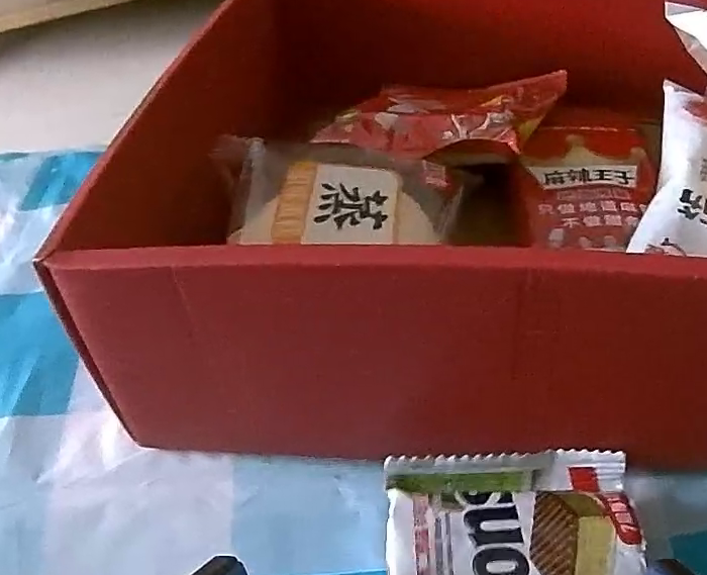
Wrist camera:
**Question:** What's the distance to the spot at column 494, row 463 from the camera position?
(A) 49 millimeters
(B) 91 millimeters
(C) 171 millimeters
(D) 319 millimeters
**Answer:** (C) 171 millimeters

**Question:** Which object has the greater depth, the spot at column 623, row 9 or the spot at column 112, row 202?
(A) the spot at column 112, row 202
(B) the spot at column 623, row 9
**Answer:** (B) the spot at column 623, row 9

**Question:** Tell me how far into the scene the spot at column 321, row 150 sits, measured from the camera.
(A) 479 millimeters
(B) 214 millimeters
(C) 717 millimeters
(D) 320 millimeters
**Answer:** (B) 214 millimeters

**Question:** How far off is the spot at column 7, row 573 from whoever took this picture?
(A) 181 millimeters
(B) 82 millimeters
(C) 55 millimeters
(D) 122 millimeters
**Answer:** (A) 181 millimeters

